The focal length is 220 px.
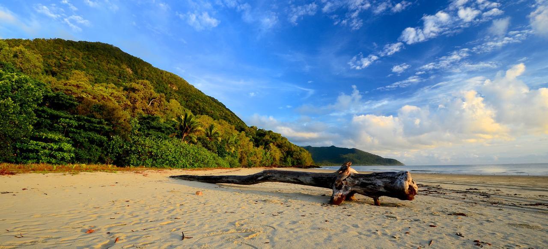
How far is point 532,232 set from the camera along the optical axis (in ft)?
12.5

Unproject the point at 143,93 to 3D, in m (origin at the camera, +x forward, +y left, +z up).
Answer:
(38.59, 22.69, 5.33)

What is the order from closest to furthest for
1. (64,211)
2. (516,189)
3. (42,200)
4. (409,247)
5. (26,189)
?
(409,247)
(64,211)
(42,200)
(26,189)
(516,189)

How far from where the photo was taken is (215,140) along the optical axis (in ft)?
115

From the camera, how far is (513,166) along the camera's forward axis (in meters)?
58.6

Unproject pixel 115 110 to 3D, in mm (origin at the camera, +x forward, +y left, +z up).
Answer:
(18375, 13110, 1189)

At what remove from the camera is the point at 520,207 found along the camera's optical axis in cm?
619

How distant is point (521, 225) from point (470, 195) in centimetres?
556

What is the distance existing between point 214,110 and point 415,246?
69116mm

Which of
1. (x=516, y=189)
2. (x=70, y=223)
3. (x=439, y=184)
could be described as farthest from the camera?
(x=439, y=184)

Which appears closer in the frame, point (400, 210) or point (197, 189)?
point (400, 210)

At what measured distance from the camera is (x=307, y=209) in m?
5.45

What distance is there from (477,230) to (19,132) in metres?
20.2

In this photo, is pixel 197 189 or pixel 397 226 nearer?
pixel 397 226

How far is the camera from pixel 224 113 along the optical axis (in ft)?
241

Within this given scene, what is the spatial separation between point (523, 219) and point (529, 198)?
185 inches

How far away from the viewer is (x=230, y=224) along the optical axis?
3824 mm

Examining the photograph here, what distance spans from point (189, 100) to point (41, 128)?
53.4m

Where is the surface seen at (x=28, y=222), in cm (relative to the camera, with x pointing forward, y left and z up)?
(349, 387, -155)

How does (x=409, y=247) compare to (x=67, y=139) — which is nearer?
(x=409, y=247)

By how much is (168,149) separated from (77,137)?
240 inches

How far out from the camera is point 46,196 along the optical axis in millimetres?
5652

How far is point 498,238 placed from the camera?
3.47 metres
